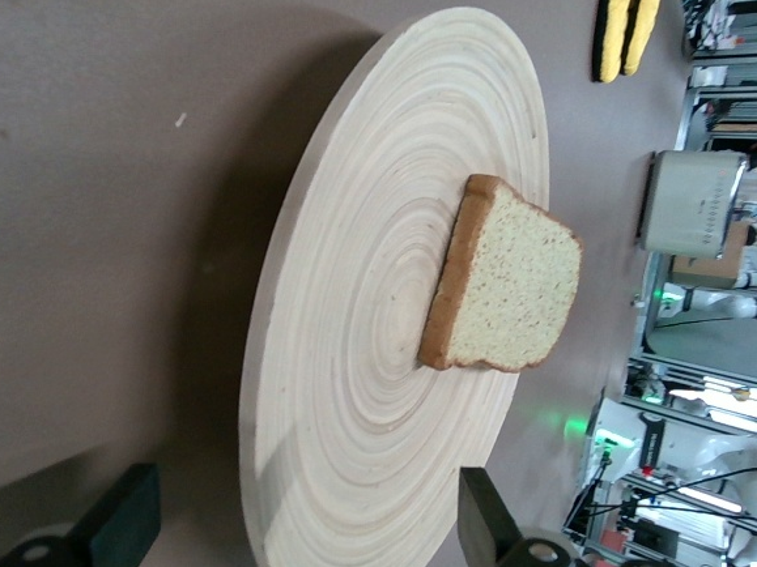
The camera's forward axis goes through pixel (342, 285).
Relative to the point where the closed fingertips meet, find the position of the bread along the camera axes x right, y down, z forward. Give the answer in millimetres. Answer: (115, -65, 153)
